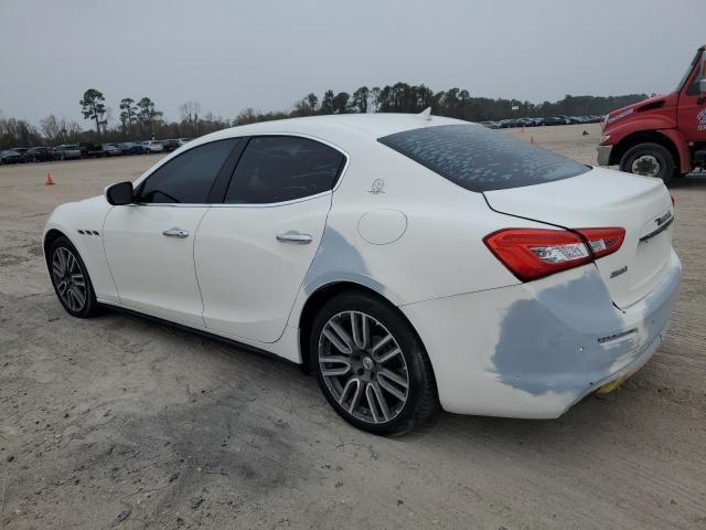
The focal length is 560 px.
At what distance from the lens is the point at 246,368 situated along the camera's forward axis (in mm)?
3771

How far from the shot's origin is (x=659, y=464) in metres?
2.54

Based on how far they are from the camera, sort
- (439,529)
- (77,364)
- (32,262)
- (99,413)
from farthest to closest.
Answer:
(32,262) > (77,364) > (99,413) > (439,529)

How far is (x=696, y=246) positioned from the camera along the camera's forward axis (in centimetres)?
598

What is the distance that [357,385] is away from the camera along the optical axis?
2.87 meters

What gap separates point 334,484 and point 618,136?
9.30 metres

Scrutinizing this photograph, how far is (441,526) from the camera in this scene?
226 cm

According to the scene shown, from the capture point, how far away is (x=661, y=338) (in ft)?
8.84

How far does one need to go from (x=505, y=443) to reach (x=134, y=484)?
1.79 m

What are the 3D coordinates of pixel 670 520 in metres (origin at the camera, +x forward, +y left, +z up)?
(2.21, -1.24, -1.00)

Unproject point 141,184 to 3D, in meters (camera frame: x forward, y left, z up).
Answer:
(4.06, 1.52, 0.58)

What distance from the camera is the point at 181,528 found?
2324 mm

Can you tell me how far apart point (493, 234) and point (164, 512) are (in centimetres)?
183

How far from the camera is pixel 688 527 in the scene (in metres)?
2.17

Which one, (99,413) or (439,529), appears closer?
(439,529)

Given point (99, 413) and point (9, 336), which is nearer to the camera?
point (99, 413)

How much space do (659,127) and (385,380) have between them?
28.8 ft

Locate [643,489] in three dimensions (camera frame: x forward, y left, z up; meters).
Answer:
(2.38, -1.23, -0.95)

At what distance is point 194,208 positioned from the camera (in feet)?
11.8

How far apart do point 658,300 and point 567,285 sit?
653 millimetres

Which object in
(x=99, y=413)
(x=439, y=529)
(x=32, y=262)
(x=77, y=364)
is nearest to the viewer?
(x=439, y=529)

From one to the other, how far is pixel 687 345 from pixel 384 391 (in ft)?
7.21
